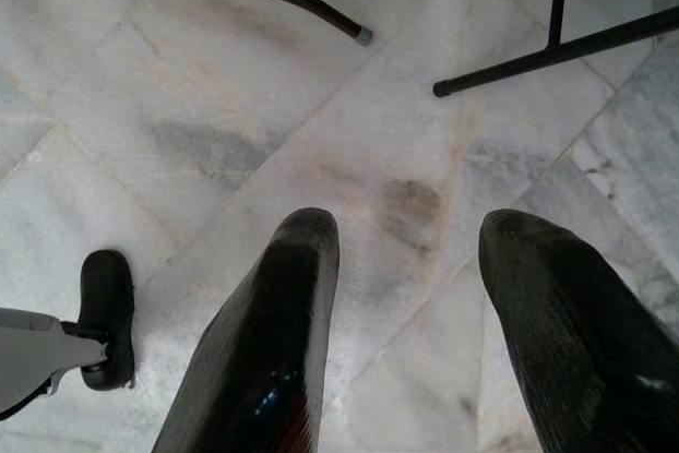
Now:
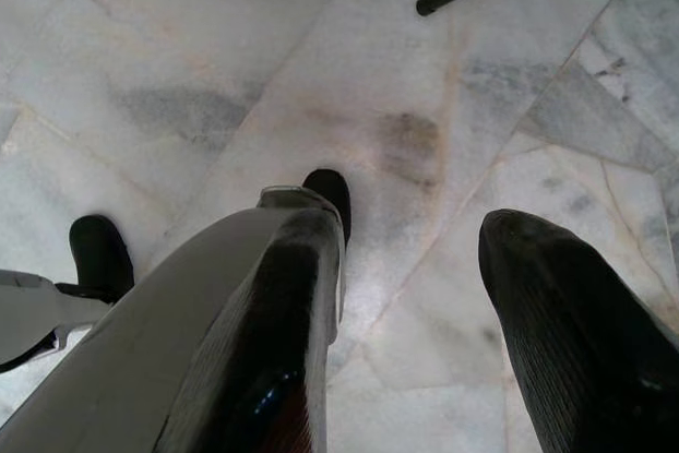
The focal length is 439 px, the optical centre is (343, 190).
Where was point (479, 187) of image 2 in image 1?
[471, 258]
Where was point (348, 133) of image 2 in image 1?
[357, 191]
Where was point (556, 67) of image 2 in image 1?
[551, 159]
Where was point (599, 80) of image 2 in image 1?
[589, 176]
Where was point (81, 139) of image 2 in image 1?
[105, 159]
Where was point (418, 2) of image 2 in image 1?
[435, 85]
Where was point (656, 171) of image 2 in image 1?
[634, 267]
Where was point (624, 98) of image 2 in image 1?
[610, 196]
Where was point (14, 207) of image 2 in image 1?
[25, 215]
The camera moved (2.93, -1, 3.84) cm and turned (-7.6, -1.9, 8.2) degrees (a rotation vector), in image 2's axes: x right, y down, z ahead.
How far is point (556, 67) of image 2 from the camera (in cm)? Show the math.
Same point in image 1: (551, 159)
Lens distortion: small
With the camera's turn undone = (551, 159) rotated by (7.6, 1.9, -8.2) degrees = (563, 67)
Shift in x = 563 - 556 = 7 px, too small to triangulate
Depth by eye ≈ 61.7 cm
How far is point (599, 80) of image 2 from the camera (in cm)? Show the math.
Same point in image 1: (589, 176)
Lens distortion: small
With the camera's turn undone = (589, 176) rotated by (7.6, 1.9, -8.2) degrees = (604, 79)
Shift in x = 604 - 599 = 5 px, too small to triangulate
Depth by eye ≈ 61.9 cm
